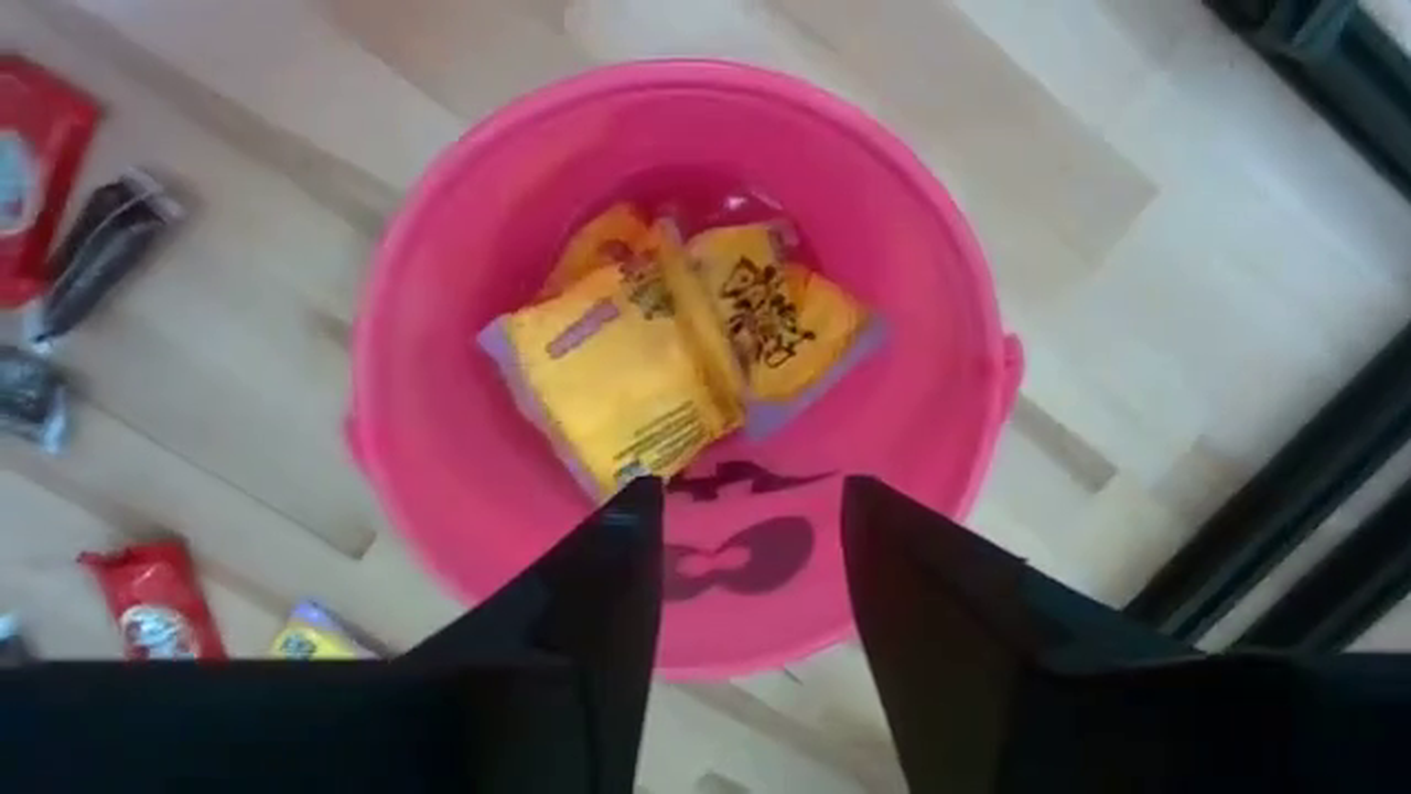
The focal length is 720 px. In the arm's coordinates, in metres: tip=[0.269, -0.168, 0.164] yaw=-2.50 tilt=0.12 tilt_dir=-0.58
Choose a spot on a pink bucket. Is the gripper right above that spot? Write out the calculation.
Pink bucket: pixel (673, 356)
Where the gripper would land: (753, 358)
Offset right in the image ≈ -0.024 m
Offset up in the image ≈ 0.003 m
Image right, in the arm's axes = (cos(yaw), sin(yaw)) = (cos(-2.50), sin(-2.50)) = (-0.801, -0.598)
Image up, in the arm's axes = (-sin(yaw), cos(yaw)) = (0.598, -0.801)
Move = offset right × image right + offset up × image up = -0.024 × (-0.801, -0.598) + 0.003 × (0.598, -0.801) = (0.021, 0.012) m
Target = tip + move = (0.269, -0.168) + (0.021, 0.012) = (0.290, -0.156) m
Distance to move = √(0.021² + 0.012²) = 0.024 m
Lined up (within 0.02 m)? 0.024 ≥ 0.02, so no
